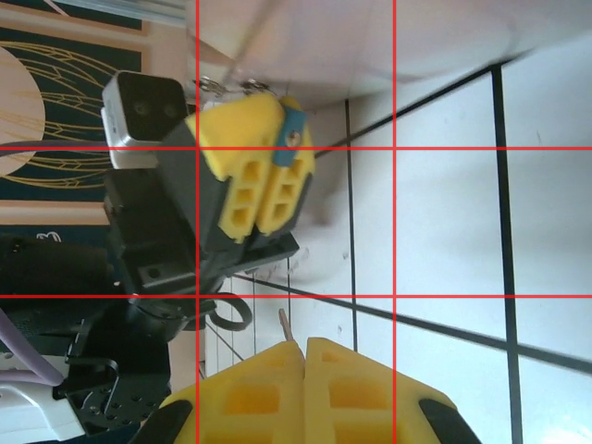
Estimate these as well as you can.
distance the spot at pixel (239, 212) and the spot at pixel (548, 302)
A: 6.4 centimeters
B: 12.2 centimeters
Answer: B: 12.2 centimeters
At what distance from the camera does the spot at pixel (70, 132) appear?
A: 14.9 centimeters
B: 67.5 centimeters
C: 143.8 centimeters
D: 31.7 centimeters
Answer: B: 67.5 centimeters
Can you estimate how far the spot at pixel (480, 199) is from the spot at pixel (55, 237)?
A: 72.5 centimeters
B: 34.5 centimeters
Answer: A: 72.5 centimeters
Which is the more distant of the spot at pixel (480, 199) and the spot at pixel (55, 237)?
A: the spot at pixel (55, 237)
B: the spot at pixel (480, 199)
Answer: A: the spot at pixel (55, 237)
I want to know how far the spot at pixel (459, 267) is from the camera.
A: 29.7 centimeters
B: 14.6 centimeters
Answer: B: 14.6 centimeters
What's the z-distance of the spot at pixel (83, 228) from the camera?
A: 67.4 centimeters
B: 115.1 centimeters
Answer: A: 67.4 centimeters
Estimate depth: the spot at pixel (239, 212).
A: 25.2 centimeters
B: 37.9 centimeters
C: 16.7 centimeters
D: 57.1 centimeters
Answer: C: 16.7 centimeters
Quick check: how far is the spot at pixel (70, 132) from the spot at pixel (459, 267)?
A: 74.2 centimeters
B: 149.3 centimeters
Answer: A: 74.2 centimeters
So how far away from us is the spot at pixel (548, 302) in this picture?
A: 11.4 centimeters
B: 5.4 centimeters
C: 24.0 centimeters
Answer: A: 11.4 centimeters
